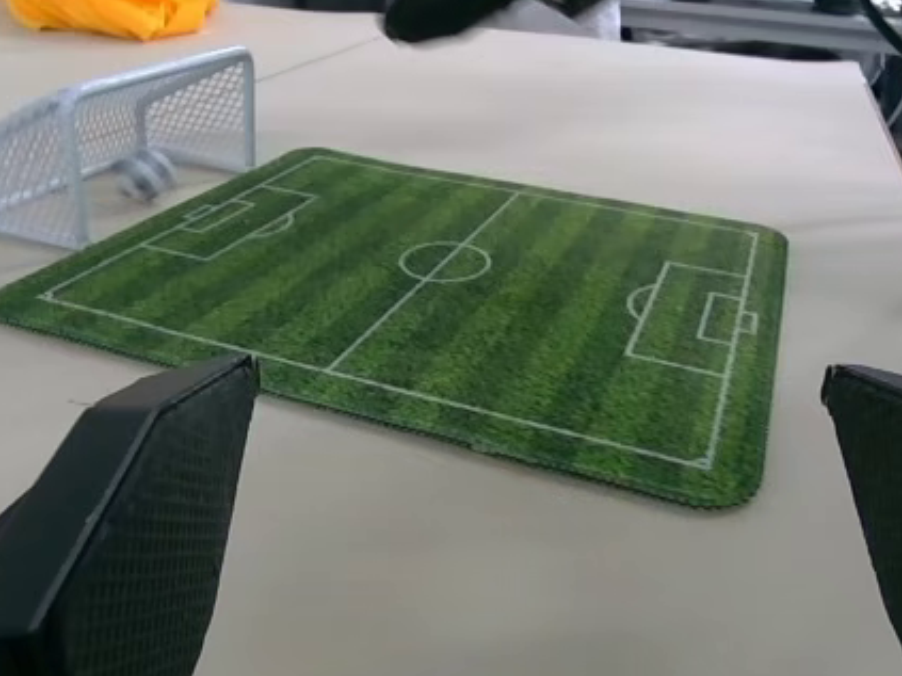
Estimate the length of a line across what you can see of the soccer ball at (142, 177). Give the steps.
True span ≈ 2.6 cm
Edge pixels: (119, 189), (171, 163)
Span in pixels = √((171 − 119)² + (189 − 163)²) = 58 px
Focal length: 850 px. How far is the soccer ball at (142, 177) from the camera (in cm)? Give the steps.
Depth = focal length × true span ÷ span in pixels = 850 × 2.6 ÷ 58 = 38.1 cm
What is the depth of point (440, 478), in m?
0.198
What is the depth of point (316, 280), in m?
0.289
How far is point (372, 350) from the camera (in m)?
0.248
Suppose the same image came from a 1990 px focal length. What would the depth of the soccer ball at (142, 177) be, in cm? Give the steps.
Depth = focal length × true span ÷ span in pixels = 1990 × 2.6 ÷ 58 = 89.2 cm
